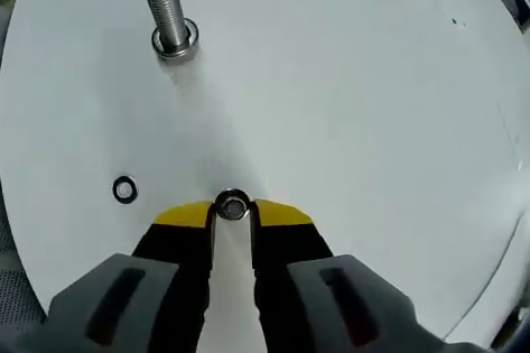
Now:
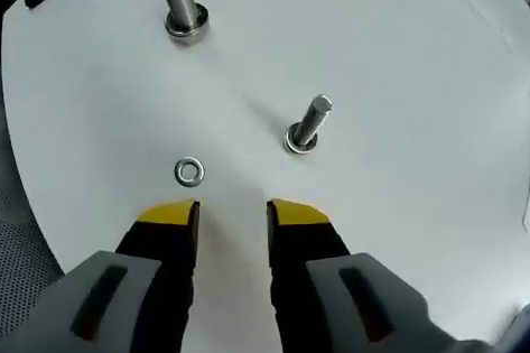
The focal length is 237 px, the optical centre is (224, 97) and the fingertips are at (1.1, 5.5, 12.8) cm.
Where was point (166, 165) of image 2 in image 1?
[111, 179]
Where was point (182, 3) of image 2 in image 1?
[169, 23]
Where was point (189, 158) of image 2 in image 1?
[128, 177]
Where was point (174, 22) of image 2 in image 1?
[160, 39]
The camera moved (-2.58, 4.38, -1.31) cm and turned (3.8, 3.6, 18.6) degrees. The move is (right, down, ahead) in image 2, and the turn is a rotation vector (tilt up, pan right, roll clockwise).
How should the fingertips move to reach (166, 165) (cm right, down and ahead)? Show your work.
Match in image 1: (111, 179)
Lens distortion: too large to triangulate
Estimated depth ≈ 14.8 cm
Right of the camera ≈ -3.8 cm
Down from the camera ≈ 4.4 cm
From the fingertips = (right, down, depth) − fingertips = (-3.8, 4.4, 14.8) − (1.1, 5.5, 12.8) = (-4.9, -1.1, 2.0) cm
Between the fingers? no
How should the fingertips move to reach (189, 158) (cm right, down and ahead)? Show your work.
Match in image 1: (128, 177)
Lens distortion: too large to triangulate
Estimated depth ≈ 14.8 cm
Right of the camera = (x − centre x) × depth / focal length = (189 − 224) × 14.8 / 237 = -2.2 cm
Down from the camera = (y − centre y) × depth / focal length = (158 − 97) × 14.8 / 237 = 3.8 cm
From the fingertips = (right, down, depth) − fingertips = (-2.2, 3.8, 14.8) − (1.1, 5.5, 12.8) = (-3.3, -1.7, 2.0) cm
Between the fingers? no
